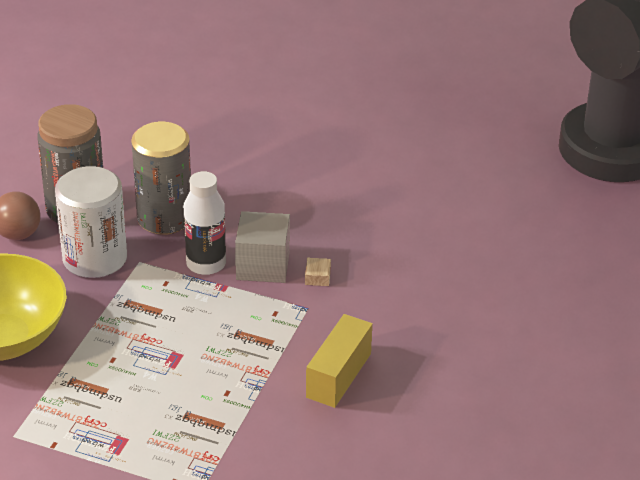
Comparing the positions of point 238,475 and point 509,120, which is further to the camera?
point 509,120

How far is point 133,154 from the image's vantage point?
1.924 metres

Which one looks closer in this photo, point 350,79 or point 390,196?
point 390,196

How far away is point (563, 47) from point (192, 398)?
824 mm

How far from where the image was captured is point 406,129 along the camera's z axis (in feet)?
7.045

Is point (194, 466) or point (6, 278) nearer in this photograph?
point (194, 466)

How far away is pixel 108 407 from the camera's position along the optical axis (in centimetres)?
176.2

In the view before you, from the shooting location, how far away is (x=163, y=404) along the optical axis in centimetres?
176.6

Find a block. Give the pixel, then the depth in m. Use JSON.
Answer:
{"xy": [338, 360], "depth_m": 1.757}

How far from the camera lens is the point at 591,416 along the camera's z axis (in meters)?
1.763

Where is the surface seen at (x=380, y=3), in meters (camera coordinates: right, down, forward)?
(0.086, -0.334, 2.377)

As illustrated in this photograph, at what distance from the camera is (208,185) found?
1.859m

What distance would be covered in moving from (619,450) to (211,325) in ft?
1.523

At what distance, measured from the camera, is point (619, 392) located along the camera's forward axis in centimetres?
179.1

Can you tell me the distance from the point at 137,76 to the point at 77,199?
0.415 metres

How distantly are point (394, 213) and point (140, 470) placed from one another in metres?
0.496

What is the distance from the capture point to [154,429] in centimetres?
173.8

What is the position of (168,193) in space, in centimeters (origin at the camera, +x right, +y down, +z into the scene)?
(-17.4, -5.4, 193.6)
